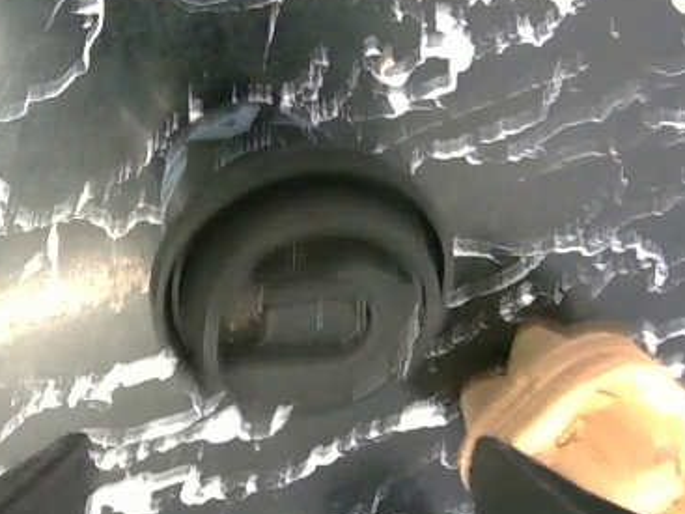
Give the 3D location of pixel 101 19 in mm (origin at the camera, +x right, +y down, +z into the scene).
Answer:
(-83, -81, 254)

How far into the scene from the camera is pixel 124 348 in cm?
31.4

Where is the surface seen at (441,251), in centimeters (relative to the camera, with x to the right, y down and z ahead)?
(2.8, -0.1, 21.5)

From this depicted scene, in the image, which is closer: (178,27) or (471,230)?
(178,27)

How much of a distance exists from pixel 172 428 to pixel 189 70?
16.8 cm

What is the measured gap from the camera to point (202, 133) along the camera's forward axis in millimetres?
248

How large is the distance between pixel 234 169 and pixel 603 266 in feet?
0.830

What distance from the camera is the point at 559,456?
39.8 centimetres

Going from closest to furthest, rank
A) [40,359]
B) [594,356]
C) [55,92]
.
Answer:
[55,92], [40,359], [594,356]

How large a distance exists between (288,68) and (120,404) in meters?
0.166

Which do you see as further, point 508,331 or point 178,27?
point 508,331

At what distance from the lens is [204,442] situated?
0.353 metres

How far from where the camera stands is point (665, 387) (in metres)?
0.342

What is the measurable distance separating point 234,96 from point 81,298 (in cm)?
10.3

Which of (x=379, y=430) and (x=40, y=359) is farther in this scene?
(x=379, y=430)

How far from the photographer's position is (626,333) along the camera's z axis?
0.417 m

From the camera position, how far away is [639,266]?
39.6 centimetres

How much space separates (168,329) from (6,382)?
0.467ft

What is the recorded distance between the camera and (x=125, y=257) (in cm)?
29.5

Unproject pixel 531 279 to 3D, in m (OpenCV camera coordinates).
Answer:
(0.094, 0.012, 0.375)

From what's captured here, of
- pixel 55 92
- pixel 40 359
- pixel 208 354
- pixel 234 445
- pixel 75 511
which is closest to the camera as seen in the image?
pixel 75 511

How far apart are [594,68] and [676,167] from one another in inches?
3.06

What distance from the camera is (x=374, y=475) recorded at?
404 millimetres
